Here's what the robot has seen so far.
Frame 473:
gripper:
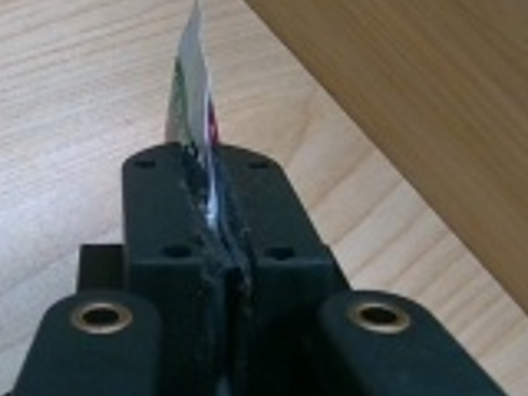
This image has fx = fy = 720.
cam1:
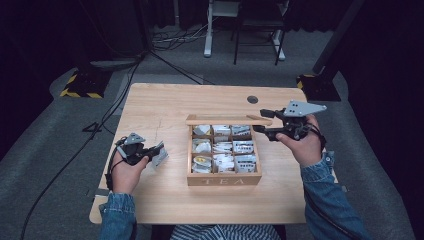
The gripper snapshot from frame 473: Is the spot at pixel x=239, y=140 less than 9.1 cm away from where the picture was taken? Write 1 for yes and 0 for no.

0

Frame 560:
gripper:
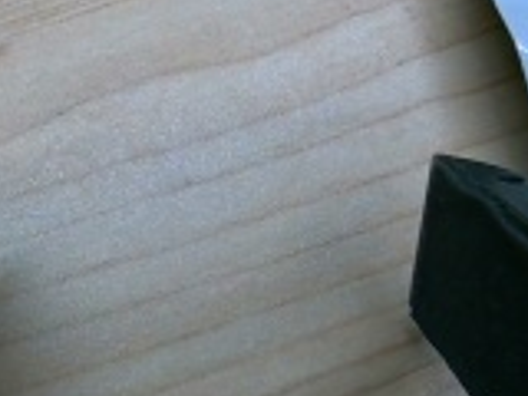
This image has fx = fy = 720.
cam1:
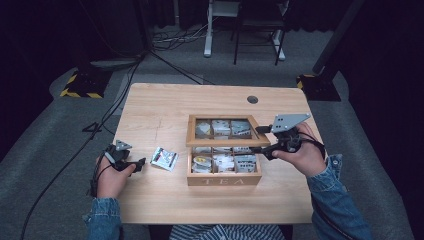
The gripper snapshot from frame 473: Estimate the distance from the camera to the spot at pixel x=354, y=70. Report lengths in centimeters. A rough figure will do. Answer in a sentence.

It's roughly 20 cm from the lens.

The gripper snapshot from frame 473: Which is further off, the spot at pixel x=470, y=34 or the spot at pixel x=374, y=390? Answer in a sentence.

The spot at pixel x=470, y=34 is further away.

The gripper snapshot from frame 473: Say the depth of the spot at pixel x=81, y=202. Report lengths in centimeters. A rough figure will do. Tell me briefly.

Maybe 17 cm.

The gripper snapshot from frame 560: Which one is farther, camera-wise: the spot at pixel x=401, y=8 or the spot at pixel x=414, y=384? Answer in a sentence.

My answer is the spot at pixel x=401, y=8.

